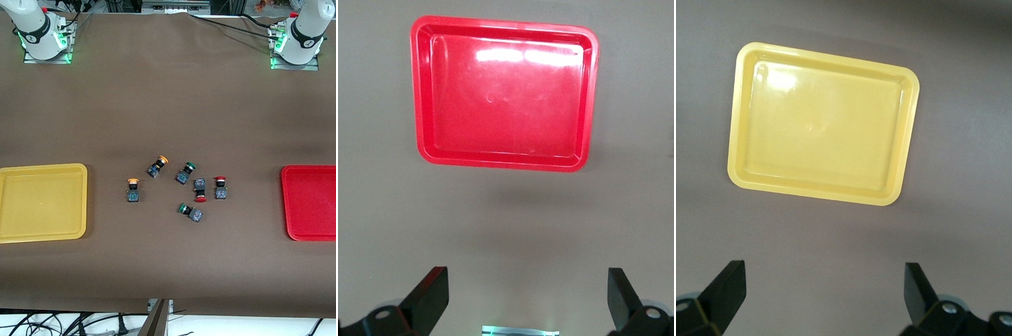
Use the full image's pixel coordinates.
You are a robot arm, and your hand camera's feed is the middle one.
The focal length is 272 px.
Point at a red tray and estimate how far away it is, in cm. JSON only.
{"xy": [505, 97], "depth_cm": 52.5}
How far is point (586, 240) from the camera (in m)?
0.612
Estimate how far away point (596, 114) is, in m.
0.535
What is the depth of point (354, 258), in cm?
62.5
